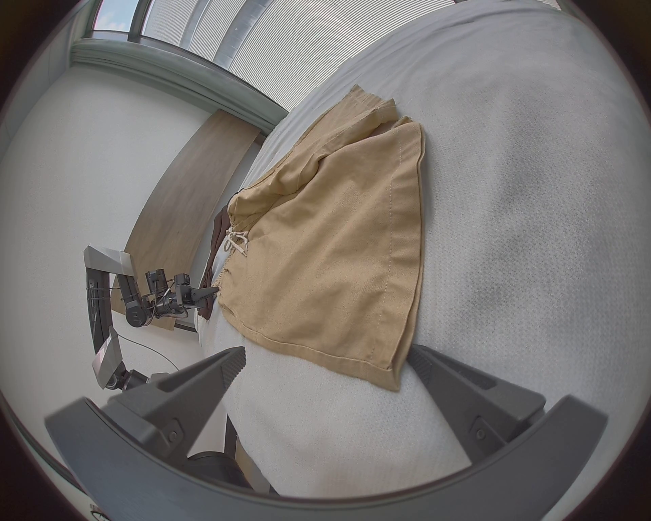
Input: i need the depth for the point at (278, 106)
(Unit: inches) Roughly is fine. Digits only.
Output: 39
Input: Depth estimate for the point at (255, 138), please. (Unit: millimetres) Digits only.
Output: 1133
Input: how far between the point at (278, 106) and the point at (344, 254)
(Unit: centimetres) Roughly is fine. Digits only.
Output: 143
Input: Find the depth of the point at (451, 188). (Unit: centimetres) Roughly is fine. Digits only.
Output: 9
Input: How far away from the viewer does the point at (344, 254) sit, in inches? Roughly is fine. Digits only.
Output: 5
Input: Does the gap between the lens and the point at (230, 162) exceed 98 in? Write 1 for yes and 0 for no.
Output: 0
